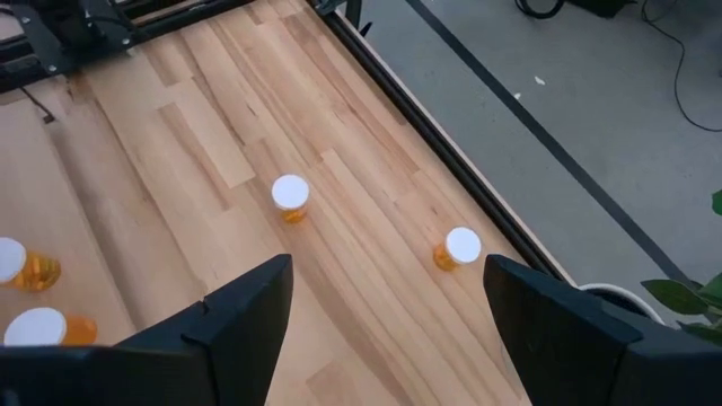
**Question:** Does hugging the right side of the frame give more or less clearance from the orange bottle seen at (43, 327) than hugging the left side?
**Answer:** More.

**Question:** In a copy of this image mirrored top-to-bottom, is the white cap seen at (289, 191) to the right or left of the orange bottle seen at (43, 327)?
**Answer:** Right.

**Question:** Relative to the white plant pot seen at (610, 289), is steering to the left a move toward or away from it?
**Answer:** Away from.

